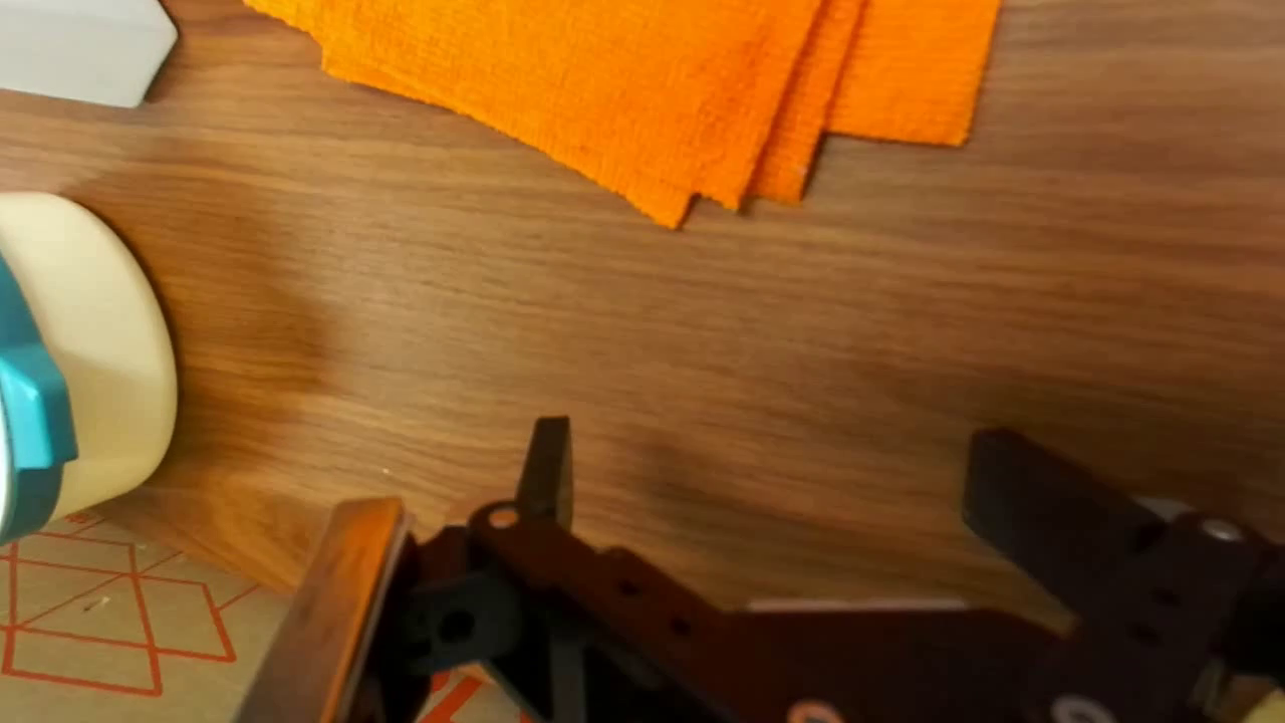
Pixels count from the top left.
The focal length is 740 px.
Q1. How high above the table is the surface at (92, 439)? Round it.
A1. Measured up from the table, the surface at (92, 439) is at 4cm.

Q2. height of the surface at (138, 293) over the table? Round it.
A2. Relative to the table, the height of the surface at (138, 293) is 2cm.

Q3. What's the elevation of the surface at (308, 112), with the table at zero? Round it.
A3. The surface at (308, 112) is 0cm above the table.

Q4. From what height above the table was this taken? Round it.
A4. The camera is 17cm above the table.

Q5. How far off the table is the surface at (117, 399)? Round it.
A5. Measured up from the table, the surface at (117, 399) is at 3cm.

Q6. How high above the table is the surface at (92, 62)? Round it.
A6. Measured up from the table, the surface at (92, 62) is at 2cm.

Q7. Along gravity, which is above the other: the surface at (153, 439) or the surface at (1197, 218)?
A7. The one that's higher is the surface at (153, 439).

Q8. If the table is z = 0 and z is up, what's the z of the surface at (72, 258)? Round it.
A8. Measured up from the table, the surface at (72, 258) is at 4cm.

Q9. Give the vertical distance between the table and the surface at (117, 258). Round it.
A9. The surface at (117, 258) is 2cm above the table.

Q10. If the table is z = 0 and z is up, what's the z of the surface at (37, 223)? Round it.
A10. Relative to the table, the height of the surface at (37, 223) is 4cm.

